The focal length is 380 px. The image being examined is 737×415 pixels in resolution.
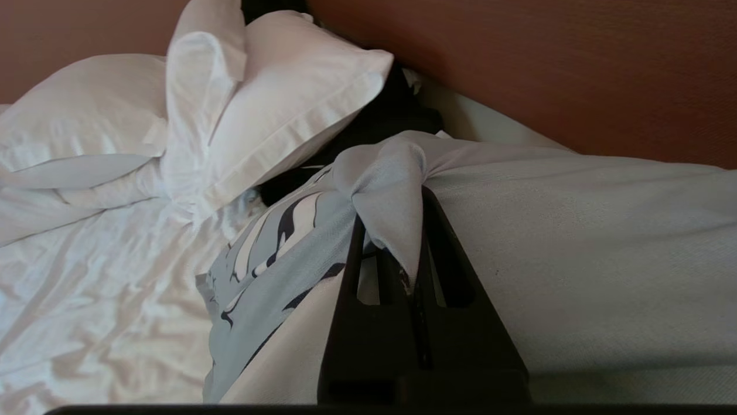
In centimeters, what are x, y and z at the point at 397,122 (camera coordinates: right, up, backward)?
(5.9, 17.3, -77.6)

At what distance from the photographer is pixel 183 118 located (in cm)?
75.7

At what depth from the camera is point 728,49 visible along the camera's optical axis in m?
0.305

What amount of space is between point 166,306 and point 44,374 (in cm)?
19.5

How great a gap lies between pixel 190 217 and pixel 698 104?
2.903ft

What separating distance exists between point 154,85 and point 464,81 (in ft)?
2.665

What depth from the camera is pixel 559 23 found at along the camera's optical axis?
1.441 feet

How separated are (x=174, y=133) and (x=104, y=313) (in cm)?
36.9

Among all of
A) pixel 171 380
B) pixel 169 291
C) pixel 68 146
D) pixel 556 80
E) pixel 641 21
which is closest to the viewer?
pixel 641 21

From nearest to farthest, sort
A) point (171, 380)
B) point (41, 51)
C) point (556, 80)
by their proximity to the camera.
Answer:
point (556, 80) → point (171, 380) → point (41, 51)

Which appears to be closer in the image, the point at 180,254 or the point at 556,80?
the point at 556,80

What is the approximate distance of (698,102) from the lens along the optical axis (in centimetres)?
34.2

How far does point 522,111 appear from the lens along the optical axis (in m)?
0.575

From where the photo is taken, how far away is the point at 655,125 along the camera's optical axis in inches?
15.39

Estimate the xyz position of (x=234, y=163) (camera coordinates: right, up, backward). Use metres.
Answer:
(-0.252, 0.082, -0.710)

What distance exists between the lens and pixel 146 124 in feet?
2.769

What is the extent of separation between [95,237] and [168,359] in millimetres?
493

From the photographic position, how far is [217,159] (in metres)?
0.723

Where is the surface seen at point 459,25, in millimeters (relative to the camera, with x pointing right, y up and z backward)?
(149, 300, -621)

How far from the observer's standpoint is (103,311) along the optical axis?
0.685 metres

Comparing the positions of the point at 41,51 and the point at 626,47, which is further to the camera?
the point at 41,51

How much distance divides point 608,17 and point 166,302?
76.0 cm
